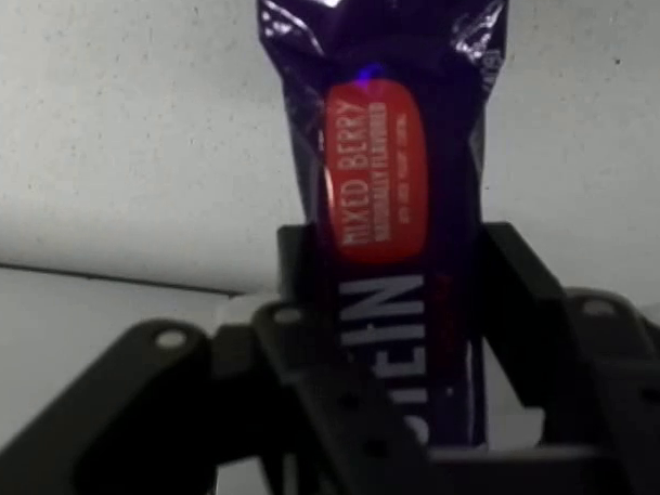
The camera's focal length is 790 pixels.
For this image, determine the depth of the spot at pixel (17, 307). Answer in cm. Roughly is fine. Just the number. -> 61
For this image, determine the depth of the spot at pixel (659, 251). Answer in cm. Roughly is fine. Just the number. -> 62
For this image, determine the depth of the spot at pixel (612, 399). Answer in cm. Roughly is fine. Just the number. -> 10
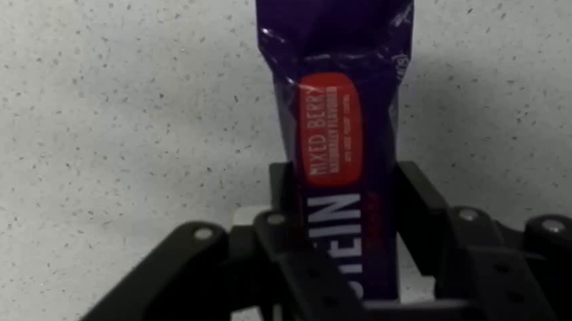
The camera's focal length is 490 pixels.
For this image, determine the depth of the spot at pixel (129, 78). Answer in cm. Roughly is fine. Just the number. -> 25
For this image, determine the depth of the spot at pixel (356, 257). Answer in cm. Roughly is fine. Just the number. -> 16
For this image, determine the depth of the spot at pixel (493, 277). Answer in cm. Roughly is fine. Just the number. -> 10
